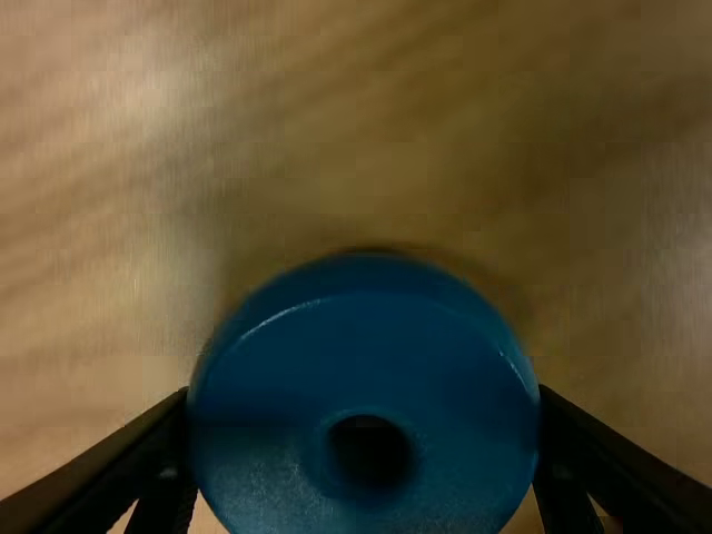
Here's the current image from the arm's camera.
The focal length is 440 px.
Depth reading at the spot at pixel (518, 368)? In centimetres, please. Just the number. 7
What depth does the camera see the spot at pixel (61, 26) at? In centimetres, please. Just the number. 8
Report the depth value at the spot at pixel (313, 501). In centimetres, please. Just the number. 7
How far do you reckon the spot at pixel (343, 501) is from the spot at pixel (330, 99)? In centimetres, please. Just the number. 7
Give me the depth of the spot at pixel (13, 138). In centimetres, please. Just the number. 8
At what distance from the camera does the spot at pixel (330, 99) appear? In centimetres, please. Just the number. 8
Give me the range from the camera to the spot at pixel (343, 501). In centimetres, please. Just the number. 7
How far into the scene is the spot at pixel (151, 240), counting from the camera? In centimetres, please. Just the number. 9
